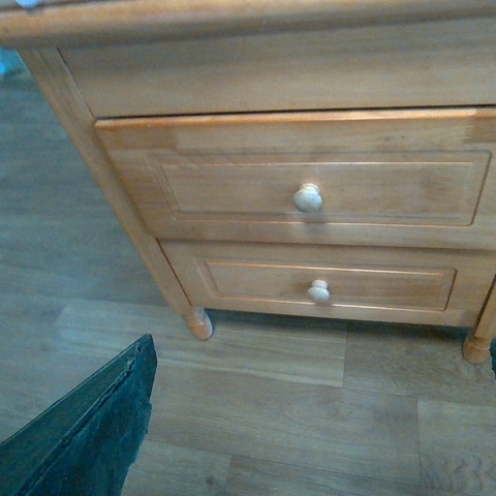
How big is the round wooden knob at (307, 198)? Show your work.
Physical size ≈ 2.6 cm
Endpoints: (307, 183), (307, 212)
Apparent size = 212 − 183 = 29 px
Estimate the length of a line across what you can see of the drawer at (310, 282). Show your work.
Physical size ≈ 37.1 cm
Endpoints: (179, 278), (487, 288)
Apparent size = √((487 − 179)² + (288 − 278)²) = 308 px
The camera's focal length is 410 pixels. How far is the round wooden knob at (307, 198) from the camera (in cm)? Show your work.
Depth = focal length × physical size ÷ apparent size = 410 × 2.6 ÷ 29 = 36.8 cm
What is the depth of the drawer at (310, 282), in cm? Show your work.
Depth = focal length × physical size ÷ apparent size = 410 × 37.1 ÷ 308 = 49.4 cm
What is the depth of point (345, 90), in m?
0.303
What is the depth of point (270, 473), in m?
0.531
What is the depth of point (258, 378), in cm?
62.1
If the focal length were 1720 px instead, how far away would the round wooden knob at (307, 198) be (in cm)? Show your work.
Depth = focal length × physical size ÷ apparent size = 1720 × 2.6 ÷ 29 = 154.2 cm
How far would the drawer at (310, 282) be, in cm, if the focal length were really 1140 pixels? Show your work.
Depth = focal length × physical size ÷ apparent size = 1140 × 37.1 ÷ 308 = 137.3 cm
